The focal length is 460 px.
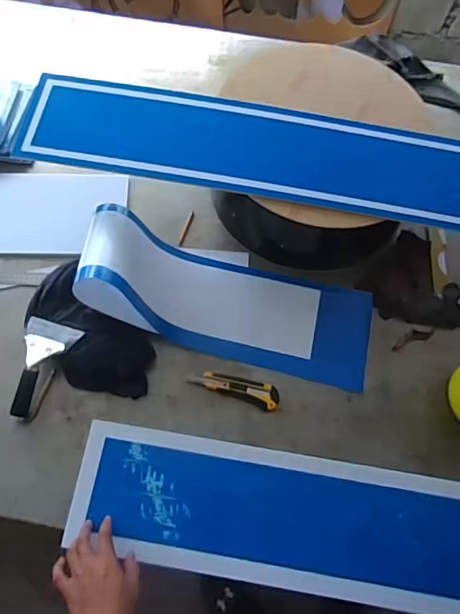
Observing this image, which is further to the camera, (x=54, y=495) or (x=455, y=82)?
(x=455, y=82)

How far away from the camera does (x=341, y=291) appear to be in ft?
3.03

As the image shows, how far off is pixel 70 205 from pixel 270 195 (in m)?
0.45

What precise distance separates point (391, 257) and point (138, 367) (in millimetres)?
540

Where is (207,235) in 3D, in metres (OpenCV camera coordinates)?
(-0.051, -0.151, 0.972)

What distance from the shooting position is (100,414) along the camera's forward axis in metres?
0.81

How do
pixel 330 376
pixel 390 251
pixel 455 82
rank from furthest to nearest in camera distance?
pixel 455 82
pixel 390 251
pixel 330 376

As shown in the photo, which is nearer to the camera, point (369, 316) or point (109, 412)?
point (109, 412)

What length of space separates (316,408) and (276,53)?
70.7cm

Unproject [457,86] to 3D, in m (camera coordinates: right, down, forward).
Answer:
(0.560, -0.550, 1.190)

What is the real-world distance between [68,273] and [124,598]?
522mm

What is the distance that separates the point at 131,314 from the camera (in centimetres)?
81.1

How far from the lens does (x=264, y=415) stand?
82.5 cm

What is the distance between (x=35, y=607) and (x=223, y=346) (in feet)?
3.33

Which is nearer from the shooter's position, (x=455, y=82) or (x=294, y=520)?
(x=294, y=520)

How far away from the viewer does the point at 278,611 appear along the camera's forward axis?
1.26m

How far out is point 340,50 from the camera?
93.5 cm

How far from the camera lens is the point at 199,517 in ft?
3.40

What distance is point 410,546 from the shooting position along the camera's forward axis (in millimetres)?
912

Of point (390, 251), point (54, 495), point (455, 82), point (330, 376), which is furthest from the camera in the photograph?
point (455, 82)

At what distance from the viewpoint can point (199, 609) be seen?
4.213 ft

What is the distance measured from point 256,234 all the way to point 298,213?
15.4 cm

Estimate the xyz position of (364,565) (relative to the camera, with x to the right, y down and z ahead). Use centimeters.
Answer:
(26.3, 51.3, 95.0)
